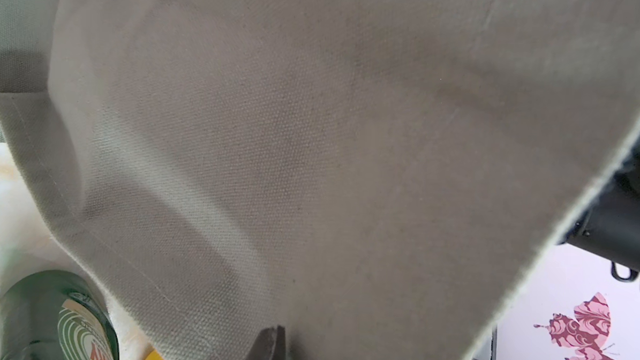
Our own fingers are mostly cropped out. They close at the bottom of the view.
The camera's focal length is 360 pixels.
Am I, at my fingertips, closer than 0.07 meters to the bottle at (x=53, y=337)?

No.

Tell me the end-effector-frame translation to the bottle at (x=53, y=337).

0.130 meters to the left, then 0.073 meters down, then 0.058 meters forward.

